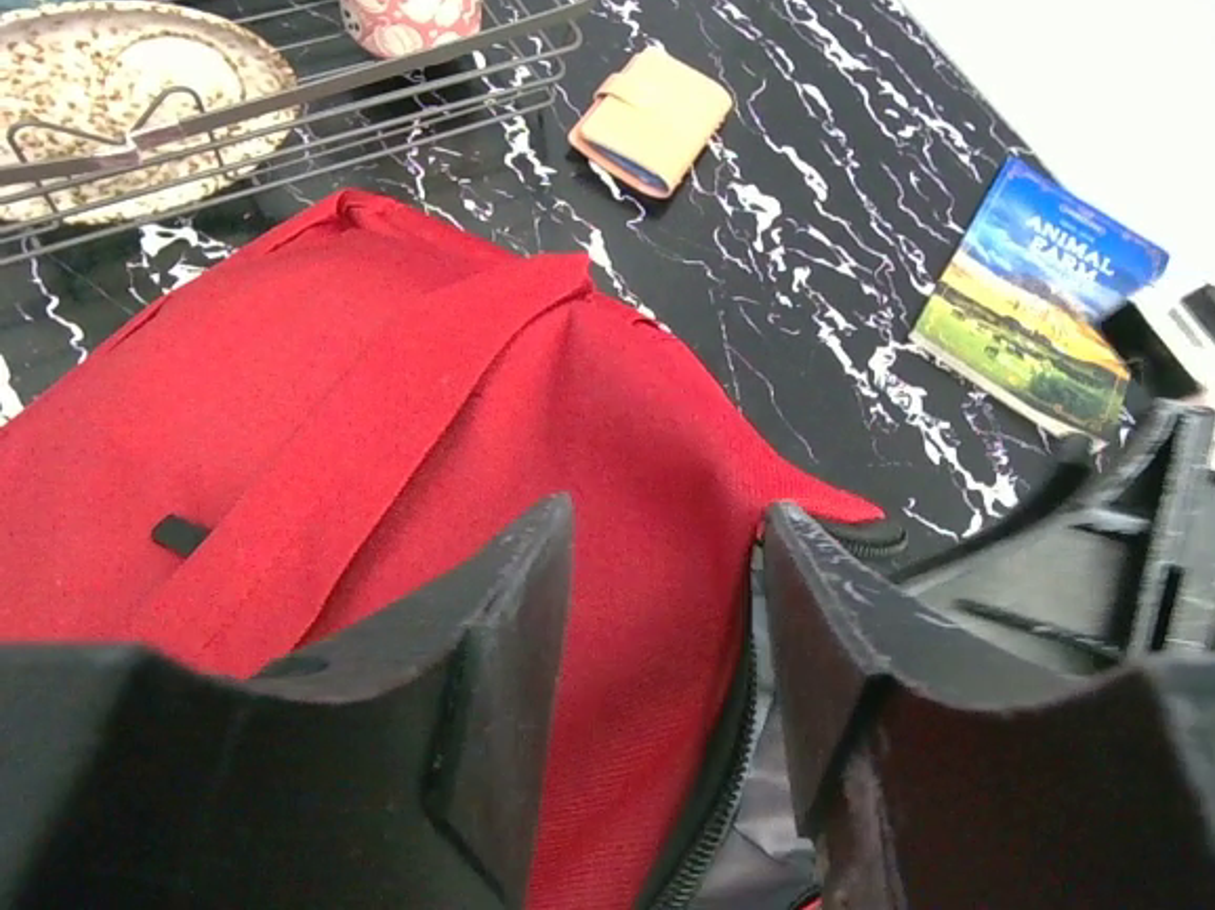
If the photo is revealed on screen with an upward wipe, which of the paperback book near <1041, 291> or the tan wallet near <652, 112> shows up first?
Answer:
the paperback book
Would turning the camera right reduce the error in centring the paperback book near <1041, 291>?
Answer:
yes
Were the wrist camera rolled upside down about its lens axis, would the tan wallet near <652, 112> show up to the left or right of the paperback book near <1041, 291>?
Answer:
right
